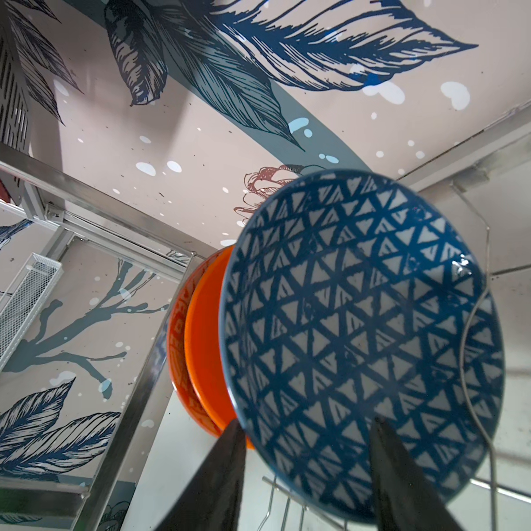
Q1. Question for the scene: gripper goes 4 cm ahead in its facing direction — is the plain orange round bowl @ (203, 310) still beyond it? Write 1 for yes and 0 for no.
A1. 1

Q2. How far do I need to slide sideways to line up with the plain orange round bowl @ (203, 310) in cm? Answer in a sentence.
A2. To line the gripper up with the plain orange round bowl @ (203, 310), it needs to move 5.1 cm to the left.

